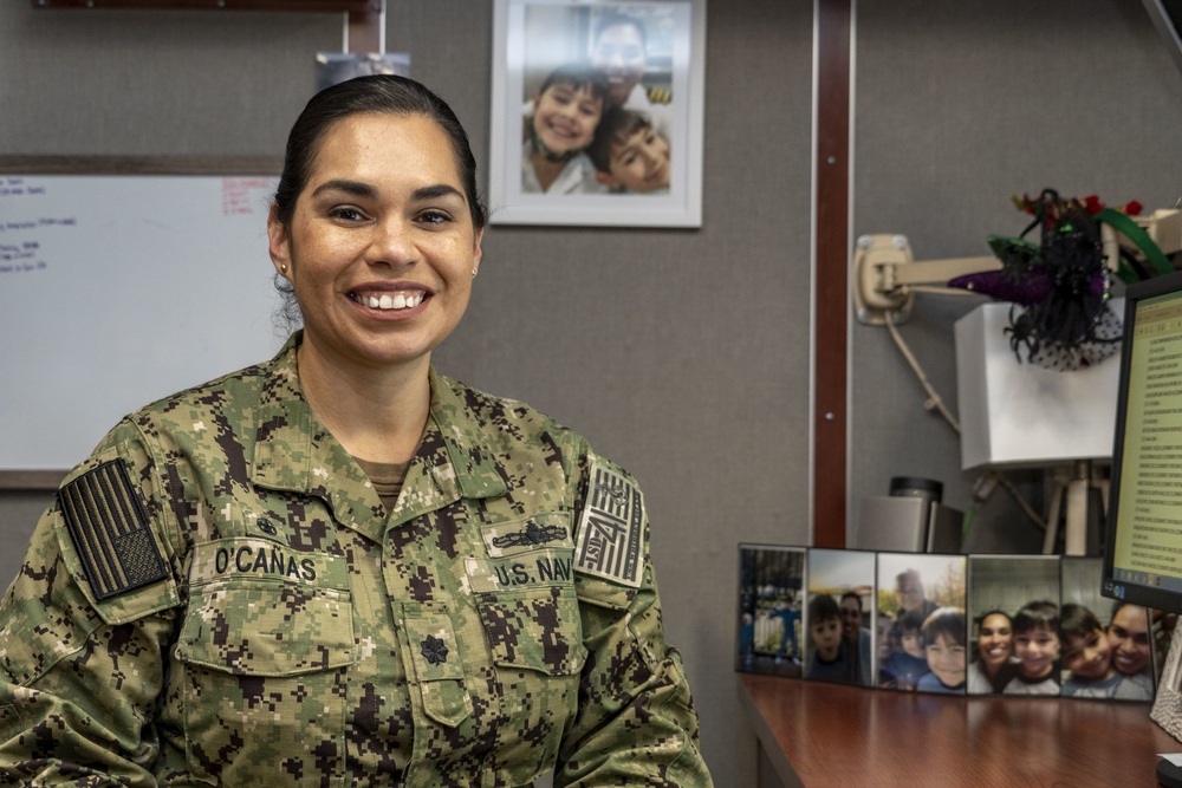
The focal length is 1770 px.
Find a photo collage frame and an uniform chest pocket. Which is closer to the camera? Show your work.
Photo collage frame: pixel (945, 625), depth ≈ 186.4 cm
Uniform chest pocket: pixel (267, 611), depth ≈ 148.8 cm
Compare the depths: 148.8 < 186.4
Closer to the camera: uniform chest pocket
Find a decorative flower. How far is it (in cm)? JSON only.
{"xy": [1054, 284], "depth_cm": 188.1}
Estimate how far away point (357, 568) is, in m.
1.54
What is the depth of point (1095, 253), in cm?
188.0
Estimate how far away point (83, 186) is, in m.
2.15
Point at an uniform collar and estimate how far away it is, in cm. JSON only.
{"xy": [337, 470], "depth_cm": 157.1}
